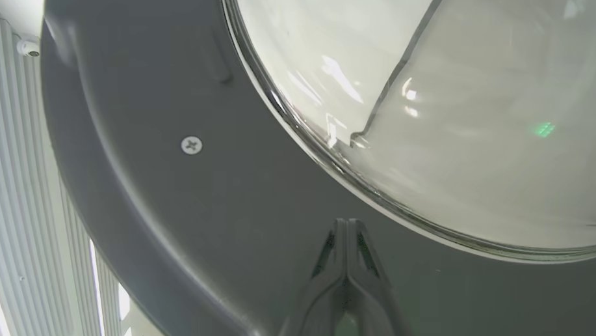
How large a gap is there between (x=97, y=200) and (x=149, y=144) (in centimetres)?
1.8

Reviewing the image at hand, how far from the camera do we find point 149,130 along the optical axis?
0.293 ft

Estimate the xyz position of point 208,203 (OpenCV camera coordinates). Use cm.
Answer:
(-2.2, 0.9, 8.4)

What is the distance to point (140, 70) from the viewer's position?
94 millimetres

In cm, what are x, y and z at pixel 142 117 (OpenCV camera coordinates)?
(-4.1, -1.3, 9.0)

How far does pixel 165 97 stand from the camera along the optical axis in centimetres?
9.3

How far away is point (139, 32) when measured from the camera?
0.099 m

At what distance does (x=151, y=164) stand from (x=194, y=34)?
0.044 m

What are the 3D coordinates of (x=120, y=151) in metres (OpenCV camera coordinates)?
(-0.046, -0.004, 0.088)

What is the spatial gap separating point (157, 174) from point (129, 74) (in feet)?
0.097

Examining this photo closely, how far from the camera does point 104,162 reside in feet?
0.288

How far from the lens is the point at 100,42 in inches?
3.80

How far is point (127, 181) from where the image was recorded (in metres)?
0.088

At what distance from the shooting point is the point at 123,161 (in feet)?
0.290

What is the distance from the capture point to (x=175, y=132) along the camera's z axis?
91 mm
